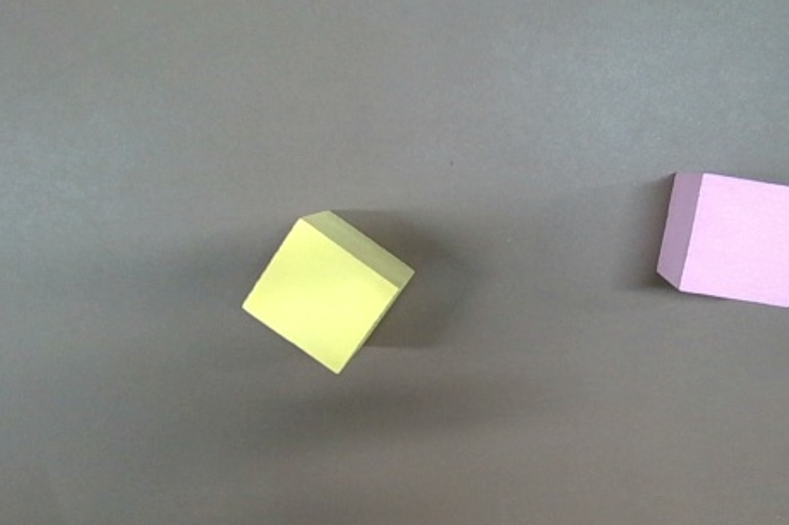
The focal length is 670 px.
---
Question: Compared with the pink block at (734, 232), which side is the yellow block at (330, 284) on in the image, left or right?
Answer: Left.

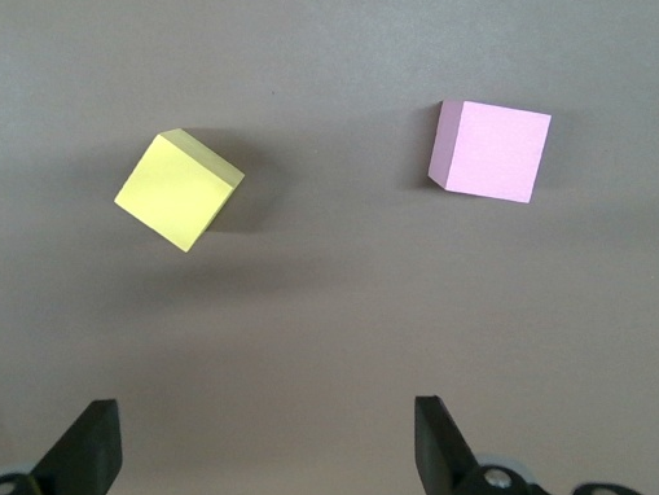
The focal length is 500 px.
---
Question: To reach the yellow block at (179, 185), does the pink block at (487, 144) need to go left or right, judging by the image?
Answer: Left.

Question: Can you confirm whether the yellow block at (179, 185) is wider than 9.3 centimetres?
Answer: Nope.

